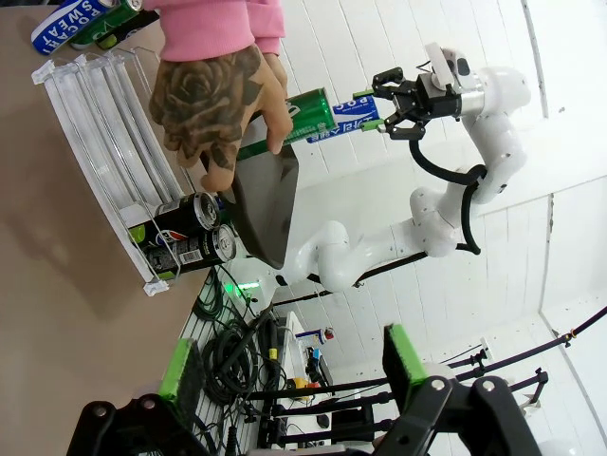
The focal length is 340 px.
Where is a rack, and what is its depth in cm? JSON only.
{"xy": [98, 92], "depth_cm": 45.3}
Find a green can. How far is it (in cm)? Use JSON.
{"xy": [100, 24], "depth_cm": 38.1}
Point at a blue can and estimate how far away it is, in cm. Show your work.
Pixel: (351, 114)
Endpoints: (335, 105), (344, 132)
Size in pixels = sqrt((344 - 335)^2 + (132 - 105)^2) = 28 px
Actual size: about 4.9 cm
Depth = focal length * actual size / size in pixels = 340 * 4.9 / 28 = 59.5 cm
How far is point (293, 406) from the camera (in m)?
1.11
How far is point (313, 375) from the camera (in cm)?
138.7
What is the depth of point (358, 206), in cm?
208.6
